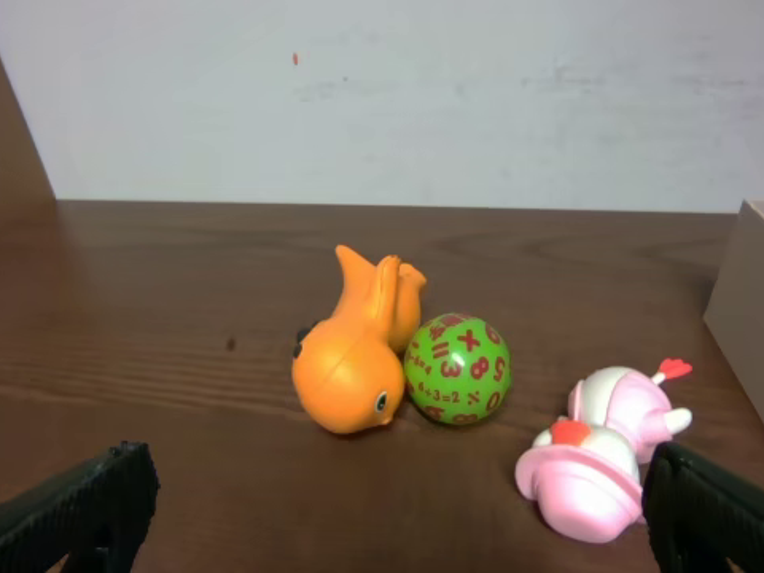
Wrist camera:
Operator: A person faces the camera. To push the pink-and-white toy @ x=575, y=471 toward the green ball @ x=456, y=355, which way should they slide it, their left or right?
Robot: Right
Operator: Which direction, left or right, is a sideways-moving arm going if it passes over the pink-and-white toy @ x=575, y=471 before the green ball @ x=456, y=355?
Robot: Left
